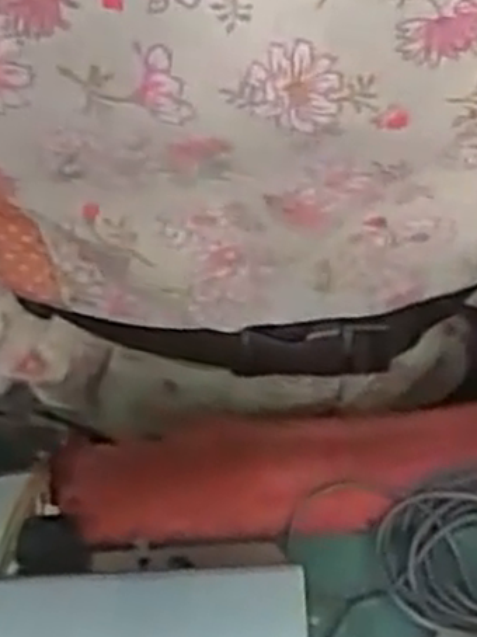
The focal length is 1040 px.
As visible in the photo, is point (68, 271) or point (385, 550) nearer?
point (68, 271)

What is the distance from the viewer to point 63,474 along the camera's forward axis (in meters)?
0.42

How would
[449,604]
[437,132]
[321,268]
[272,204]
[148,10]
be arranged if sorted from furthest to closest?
1. [449,604]
2. [321,268]
3. [272,204]
4. [437,132]
5. [148,10]

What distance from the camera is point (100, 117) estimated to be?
24.5 centimetres

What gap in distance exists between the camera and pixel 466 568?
42.7cm

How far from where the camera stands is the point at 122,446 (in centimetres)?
42.5

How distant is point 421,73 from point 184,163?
0.07m

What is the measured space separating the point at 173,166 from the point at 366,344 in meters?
0.16

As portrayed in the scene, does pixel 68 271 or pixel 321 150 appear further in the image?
pixel 68 271

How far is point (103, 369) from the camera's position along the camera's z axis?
41.1 cm

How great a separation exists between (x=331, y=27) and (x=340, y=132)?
2.8cm

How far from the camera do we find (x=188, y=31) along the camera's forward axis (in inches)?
9.06

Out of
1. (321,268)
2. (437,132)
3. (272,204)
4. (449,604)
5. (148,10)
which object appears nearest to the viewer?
(148,10)

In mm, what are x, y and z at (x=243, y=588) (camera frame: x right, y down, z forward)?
(1, 89, 345)

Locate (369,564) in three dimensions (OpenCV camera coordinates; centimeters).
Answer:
(5.3, 10.0, 42.7)

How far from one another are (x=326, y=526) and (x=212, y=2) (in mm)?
266

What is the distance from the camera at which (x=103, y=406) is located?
1.381 ft

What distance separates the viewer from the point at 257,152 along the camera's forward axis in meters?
0.26

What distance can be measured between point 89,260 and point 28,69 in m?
0.11

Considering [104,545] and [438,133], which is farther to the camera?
[104,545]

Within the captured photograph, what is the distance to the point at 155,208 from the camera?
0.949 feet

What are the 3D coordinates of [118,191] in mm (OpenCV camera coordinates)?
(-33, -35, 279)

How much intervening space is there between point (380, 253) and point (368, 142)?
7.8 cm
